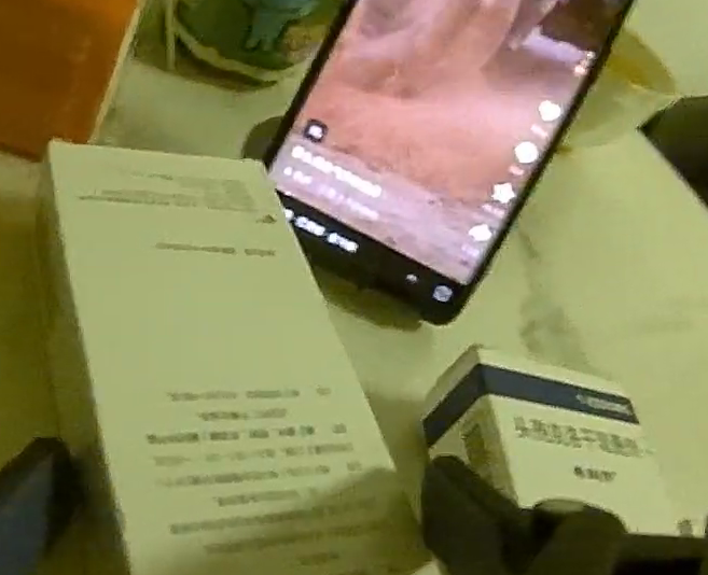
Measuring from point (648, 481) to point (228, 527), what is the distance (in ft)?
0.420

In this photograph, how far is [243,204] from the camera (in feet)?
0.619

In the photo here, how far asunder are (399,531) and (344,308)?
109mm

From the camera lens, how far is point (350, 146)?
0.230 m

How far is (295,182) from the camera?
23.2cm

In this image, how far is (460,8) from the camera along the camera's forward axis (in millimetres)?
219

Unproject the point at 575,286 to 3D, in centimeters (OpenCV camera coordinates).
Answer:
(9.1, 0.0, 32.0)

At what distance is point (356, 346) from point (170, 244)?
0.082 m

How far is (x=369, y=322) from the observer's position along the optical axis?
9.65 inches

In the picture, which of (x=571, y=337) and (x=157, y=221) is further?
(x=571, y=337)

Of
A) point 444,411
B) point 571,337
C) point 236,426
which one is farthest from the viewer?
point 571,337

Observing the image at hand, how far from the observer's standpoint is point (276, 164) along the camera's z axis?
9.09 inches

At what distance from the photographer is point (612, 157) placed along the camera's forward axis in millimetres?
441

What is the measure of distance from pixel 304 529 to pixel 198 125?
17.8 cm

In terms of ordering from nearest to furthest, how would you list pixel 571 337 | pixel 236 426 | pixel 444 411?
1. pixel 236 426
2. pixel 444 411
3. pixel 571 337

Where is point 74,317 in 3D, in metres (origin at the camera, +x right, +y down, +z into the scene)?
(-0.053, 0.006, 0.146)

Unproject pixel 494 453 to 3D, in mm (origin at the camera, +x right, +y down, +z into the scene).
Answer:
(34, 40, 191)

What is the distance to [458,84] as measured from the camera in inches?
8.89

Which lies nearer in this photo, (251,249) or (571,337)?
(251,249)

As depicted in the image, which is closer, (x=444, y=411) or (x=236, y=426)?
(x=236, y=426)

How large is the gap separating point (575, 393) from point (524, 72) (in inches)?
3.64

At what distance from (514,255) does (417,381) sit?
3.82 inches

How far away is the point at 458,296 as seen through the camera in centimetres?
24.5
